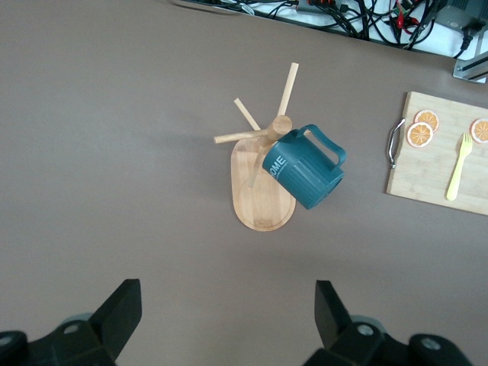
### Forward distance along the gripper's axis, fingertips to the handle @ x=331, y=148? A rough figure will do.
24 centimeters

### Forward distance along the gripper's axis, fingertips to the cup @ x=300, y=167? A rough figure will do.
25 centimeters

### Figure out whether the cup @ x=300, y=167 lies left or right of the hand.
right

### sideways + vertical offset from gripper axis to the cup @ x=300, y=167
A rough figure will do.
right 9 centimeters, up 7 centimeters

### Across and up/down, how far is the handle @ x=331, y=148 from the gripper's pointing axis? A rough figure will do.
right 12 centimeters, up 9 centimeters

